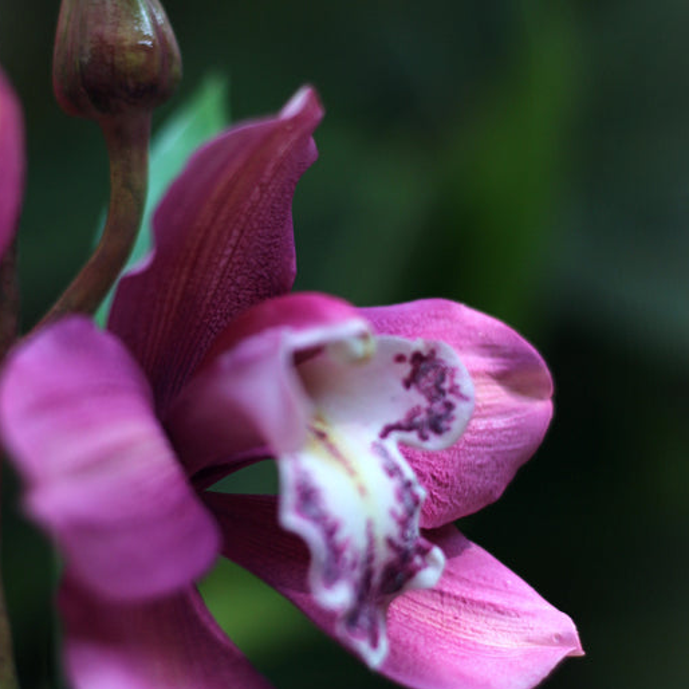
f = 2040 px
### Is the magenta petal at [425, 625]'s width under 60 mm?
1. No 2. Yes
2

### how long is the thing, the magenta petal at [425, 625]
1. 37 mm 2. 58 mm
2

